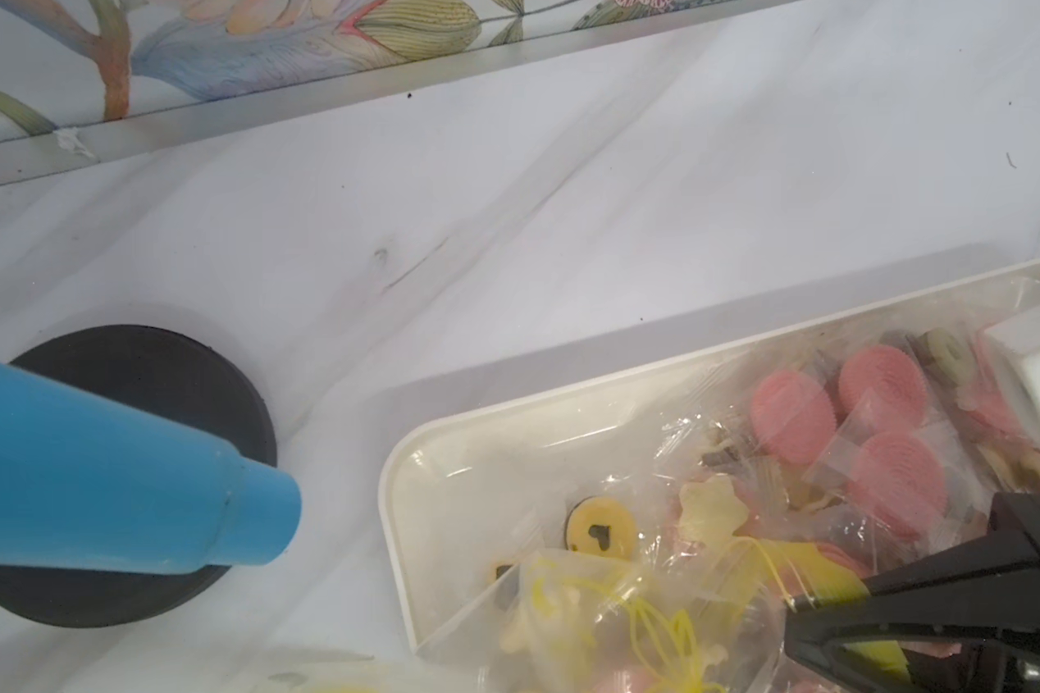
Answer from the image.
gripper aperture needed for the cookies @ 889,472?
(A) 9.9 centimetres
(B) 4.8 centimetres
B
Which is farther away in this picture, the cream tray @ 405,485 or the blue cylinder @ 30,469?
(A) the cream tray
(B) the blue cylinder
A
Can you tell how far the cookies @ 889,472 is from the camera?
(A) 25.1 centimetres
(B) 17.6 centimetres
A
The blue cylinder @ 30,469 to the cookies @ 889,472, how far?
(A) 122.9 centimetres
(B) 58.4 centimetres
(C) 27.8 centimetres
C
